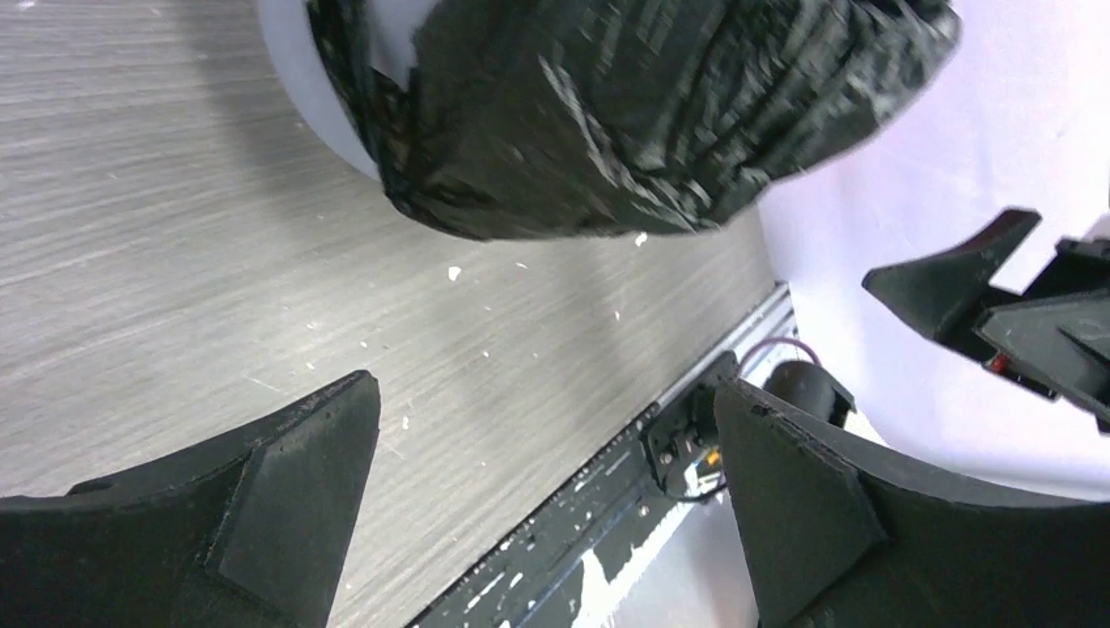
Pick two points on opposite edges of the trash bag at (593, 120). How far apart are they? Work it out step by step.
Actual size ~ 20.3 cm
Edges: (351, 120), (888, 120)
Size in pixels = 888 - 351 = 537 px
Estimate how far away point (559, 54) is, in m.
0.156
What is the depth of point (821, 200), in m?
0.747
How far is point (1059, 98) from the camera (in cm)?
56.8
